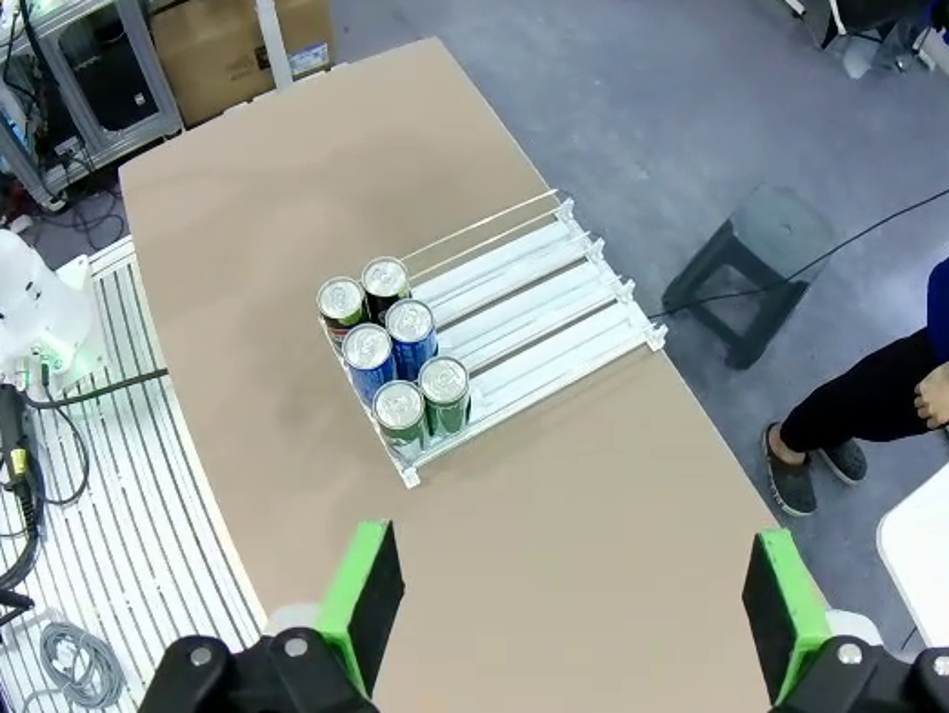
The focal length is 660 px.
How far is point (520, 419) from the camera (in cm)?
79.6
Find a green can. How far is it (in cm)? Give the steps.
Pixel: (444, 381)
Endpoints: (423, 398), (470, 394)
Size in the image = sqrt((470 - 423)^2 + (398 - 394)^2) = 47 px
True size: about 4.8 cm
Distance = focal length * true size / size in the image = 660 * 4.8 / 47 = 67.4 cm
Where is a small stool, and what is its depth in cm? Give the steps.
Pixel: (775, 233)
Endpoints: (713, 236), (794, 306)
Size in the image = sqrt((794 - 713)^2 + (306 - 236)^2) = 107 px
True size: about 27.3 cm
Distance = focal length * true size / size in the image = 660 * 27.3 / 107 = 168.4 cm
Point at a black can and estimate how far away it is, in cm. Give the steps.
Pixel: (384, 279)
Endpoints: (366, 294), (408, 282)
Size in the image = sqrt((408 - 366)^2 + (294 - 282)^2) = 44 px
True size: about 4.9 cm
Distance = focal length * true size / size in the image = 660 * 4.9 / 44 = 73.5 cm
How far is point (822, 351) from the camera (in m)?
1.949
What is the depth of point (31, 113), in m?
1.644
